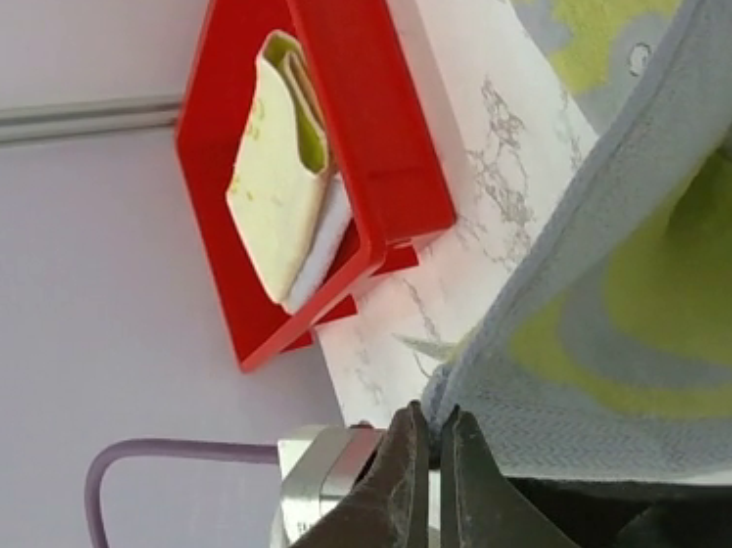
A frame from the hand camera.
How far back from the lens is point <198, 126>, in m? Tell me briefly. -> Measured from the camera, point <198, 126> is 0.873 metres away.
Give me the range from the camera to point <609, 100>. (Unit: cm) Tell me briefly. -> Point <609, 100> has a depth from the camera of 37.9 centimetres.
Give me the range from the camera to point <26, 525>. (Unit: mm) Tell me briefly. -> The estimated depth of point <26, 525> from the camera is 765 millimetres.
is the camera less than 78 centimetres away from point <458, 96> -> Yes
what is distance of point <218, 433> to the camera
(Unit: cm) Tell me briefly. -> Relative to the camera, point <218, 433> sits at a depth of 85.0 centimetres.
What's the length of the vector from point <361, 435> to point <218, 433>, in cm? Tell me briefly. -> The distance separating point <361, 435> and point <218, 433> is roughly 62.8 centimetres.
